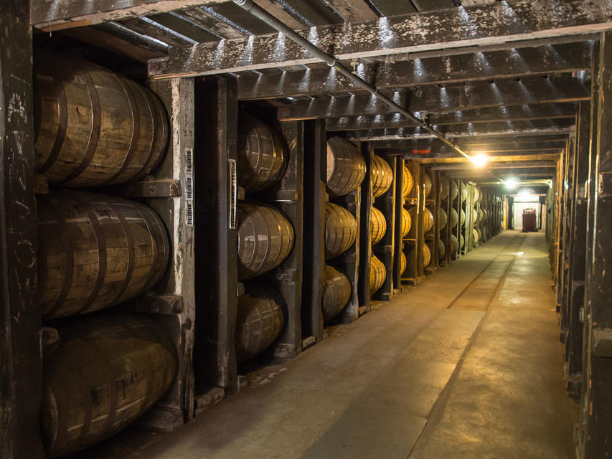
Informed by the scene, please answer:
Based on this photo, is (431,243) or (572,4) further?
(431,243)

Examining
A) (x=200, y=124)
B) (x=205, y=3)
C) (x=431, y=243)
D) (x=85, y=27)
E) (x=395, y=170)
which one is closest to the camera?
(x=205, y=3)

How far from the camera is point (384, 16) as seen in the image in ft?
10.5

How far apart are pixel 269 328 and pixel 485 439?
2.45m

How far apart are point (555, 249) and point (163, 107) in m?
10.4

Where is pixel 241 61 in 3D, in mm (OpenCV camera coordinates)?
(-480, -1257, 3711)

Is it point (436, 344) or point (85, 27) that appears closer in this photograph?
point (85, 27)

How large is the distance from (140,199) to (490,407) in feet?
11.9

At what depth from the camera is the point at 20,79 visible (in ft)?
8.97

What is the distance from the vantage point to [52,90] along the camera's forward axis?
301 centimetres

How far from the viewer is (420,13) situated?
10.2 feet

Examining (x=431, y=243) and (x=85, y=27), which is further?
(x=431, y=243)

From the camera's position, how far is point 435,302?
29.8 feet

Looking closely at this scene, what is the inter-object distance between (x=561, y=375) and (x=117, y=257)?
4621 mm

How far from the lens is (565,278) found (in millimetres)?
6740

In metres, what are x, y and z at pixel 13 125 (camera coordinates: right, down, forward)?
(-1.56, -0.56, 2.69)

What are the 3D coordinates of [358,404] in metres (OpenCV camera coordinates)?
(0.48, 1.59, 4.46)

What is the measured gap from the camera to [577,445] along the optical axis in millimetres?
3574

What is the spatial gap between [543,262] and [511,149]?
27.6ft

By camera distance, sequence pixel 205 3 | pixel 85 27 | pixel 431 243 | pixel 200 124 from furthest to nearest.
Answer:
pixel 431 243 > pixel 200 124 > pixel 85 27 > pixel 205 3

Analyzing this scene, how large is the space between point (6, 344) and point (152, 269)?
122 cm

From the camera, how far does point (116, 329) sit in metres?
3.58

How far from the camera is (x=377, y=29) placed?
3244mm
